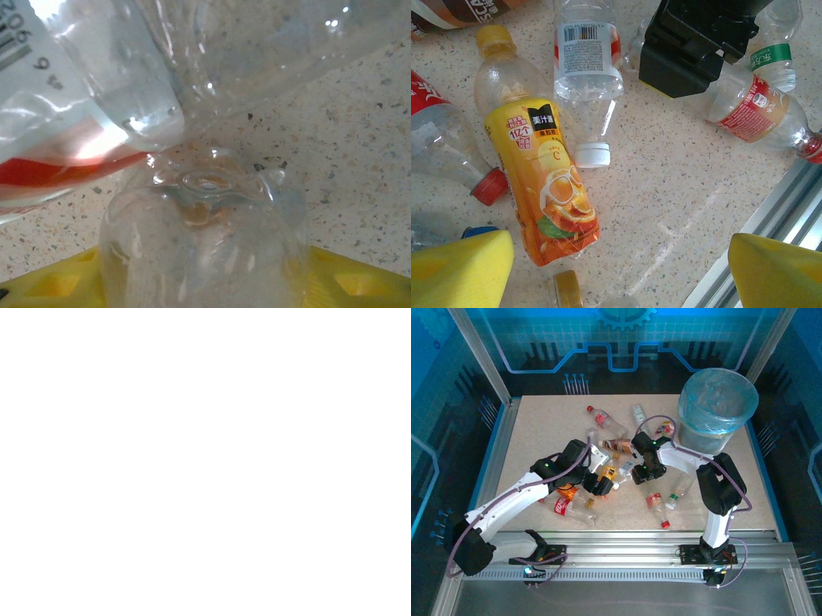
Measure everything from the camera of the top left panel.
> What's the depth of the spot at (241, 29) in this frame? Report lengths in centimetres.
9.4
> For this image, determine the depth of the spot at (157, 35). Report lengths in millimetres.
93
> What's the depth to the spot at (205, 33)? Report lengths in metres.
0.095
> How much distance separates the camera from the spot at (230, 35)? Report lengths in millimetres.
95
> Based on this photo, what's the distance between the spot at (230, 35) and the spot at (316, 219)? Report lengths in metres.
0.082
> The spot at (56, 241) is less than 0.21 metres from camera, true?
yes
